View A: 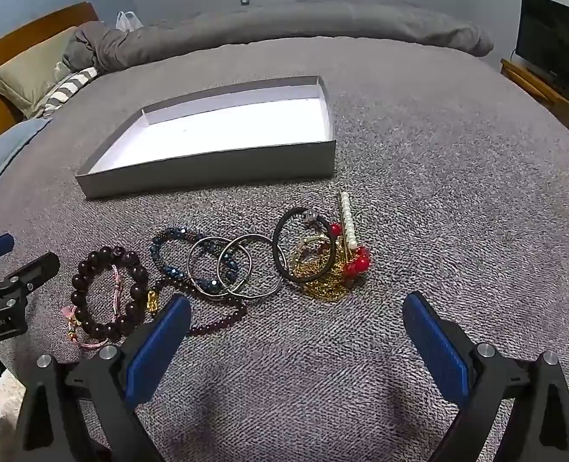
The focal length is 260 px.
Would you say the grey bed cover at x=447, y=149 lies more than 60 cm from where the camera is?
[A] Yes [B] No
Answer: B
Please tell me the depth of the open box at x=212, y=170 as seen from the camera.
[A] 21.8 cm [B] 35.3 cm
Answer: A
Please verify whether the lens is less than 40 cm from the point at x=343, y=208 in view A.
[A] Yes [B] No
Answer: A
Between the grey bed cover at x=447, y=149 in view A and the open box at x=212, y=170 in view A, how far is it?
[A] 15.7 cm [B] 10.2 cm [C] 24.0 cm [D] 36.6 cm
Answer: C
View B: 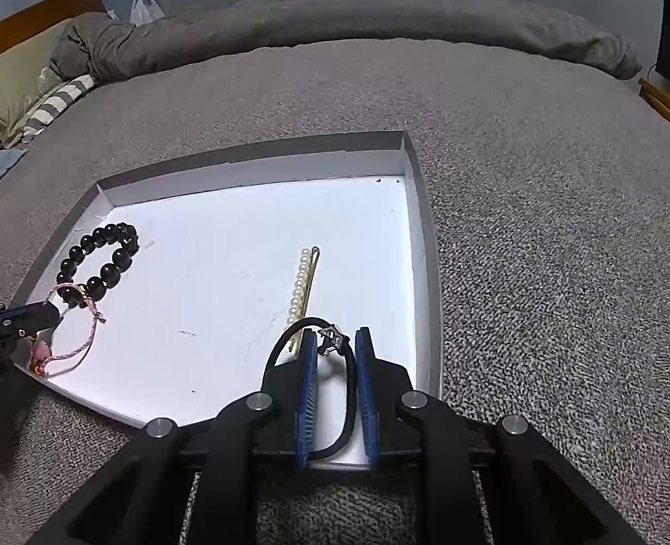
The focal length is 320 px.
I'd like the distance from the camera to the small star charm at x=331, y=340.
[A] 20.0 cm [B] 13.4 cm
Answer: B
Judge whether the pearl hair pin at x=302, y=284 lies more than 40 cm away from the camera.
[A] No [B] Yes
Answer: A
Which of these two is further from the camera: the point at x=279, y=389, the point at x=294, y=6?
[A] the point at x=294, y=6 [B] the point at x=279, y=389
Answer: A
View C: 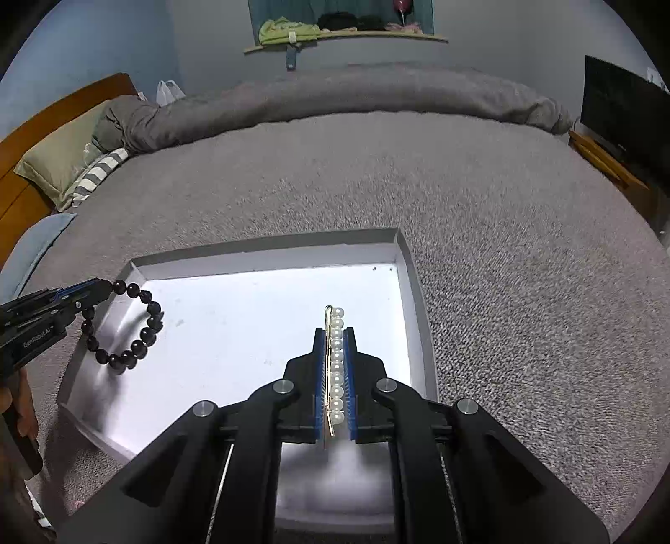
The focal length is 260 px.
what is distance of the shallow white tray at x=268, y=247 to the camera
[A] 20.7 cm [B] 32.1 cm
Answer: A
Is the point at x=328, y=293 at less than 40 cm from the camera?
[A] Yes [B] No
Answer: A
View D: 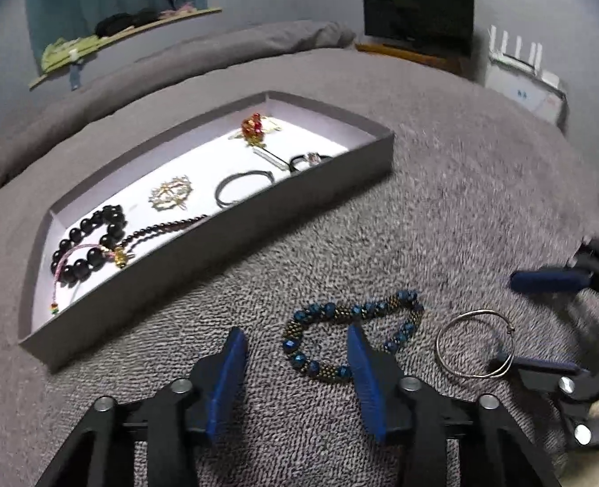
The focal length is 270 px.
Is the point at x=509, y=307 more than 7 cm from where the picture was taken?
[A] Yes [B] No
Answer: A
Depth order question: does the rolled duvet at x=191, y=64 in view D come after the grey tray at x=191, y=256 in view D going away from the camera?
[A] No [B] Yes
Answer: B
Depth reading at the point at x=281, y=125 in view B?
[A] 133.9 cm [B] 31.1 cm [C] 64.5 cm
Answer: B
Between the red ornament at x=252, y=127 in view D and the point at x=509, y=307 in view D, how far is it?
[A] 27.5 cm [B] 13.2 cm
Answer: A
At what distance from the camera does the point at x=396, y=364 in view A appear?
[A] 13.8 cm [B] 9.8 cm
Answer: A
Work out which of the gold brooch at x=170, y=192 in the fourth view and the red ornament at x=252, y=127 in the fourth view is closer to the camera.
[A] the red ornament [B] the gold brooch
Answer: B
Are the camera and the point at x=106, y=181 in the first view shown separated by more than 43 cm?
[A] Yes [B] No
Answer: B
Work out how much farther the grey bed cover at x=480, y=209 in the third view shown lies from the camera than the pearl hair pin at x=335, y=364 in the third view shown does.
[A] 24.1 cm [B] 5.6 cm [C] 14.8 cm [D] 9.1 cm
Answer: C
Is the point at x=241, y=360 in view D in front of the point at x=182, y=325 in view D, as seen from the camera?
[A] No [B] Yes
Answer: B
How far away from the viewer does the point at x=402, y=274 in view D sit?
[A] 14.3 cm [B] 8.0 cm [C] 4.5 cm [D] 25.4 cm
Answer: A
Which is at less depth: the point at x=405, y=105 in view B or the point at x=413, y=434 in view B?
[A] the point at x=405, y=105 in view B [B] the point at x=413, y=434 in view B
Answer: B
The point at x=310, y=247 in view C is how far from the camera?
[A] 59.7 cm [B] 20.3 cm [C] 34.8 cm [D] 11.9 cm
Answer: B
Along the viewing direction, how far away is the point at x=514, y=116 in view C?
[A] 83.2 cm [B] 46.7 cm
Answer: B
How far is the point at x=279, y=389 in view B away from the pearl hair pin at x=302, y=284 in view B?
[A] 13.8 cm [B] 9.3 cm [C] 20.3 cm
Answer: B
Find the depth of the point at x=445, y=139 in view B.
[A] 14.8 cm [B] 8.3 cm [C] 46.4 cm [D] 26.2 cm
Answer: D
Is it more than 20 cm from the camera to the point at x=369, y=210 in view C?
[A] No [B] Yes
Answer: B
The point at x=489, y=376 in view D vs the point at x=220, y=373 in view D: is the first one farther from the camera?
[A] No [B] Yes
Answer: B
